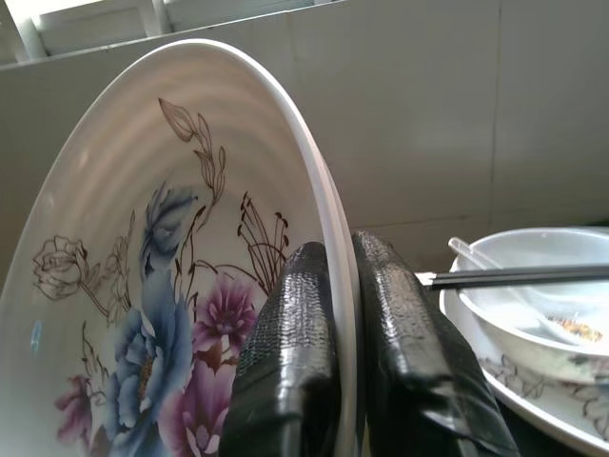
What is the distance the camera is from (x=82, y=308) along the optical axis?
0.19 m

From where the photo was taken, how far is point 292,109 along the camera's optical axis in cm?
8.8

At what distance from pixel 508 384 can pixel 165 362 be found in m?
0.21

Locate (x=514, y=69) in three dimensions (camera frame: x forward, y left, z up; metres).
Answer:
(0.352, -0.192, 0.141)

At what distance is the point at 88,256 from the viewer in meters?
0.19

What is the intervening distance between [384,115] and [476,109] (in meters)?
0.09

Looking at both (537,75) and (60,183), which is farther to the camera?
(537,75)

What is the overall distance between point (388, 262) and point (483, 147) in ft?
1.17

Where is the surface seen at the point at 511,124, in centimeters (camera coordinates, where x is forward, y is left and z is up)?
(37.1, -20.0, 9.6)

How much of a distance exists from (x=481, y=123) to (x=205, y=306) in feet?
1.11

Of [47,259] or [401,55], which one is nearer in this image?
[47,259]

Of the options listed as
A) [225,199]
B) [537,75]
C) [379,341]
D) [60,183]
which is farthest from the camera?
[537,75]

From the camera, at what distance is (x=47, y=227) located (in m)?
0.19

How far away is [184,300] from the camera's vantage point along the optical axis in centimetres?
14.7

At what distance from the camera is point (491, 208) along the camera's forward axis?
40.5 cm

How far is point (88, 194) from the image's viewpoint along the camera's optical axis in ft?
0.61

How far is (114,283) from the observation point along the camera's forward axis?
0.18 metres

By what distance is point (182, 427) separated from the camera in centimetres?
12.9

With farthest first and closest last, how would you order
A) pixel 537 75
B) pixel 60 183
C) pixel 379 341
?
pixel 537 75 → pixel 60 183 → pixel 379 341

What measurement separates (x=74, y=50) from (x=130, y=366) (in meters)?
0.44

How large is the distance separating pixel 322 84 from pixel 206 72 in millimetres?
258

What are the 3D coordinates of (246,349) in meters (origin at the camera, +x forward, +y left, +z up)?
(0.064, 0.010, -0.021)

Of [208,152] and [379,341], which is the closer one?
[379,341]
